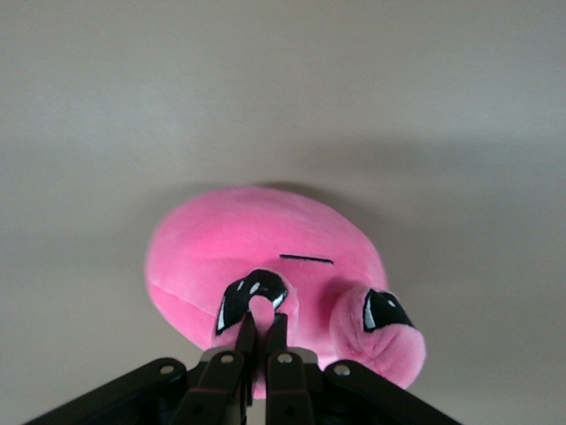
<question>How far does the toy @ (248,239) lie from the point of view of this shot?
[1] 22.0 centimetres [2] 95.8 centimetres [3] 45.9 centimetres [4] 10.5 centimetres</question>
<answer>[1]</answer>
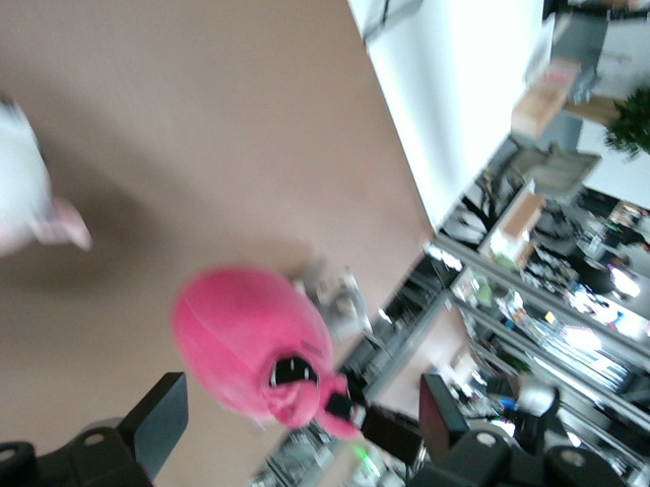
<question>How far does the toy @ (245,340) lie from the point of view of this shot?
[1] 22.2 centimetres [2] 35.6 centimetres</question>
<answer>[2]</answer>
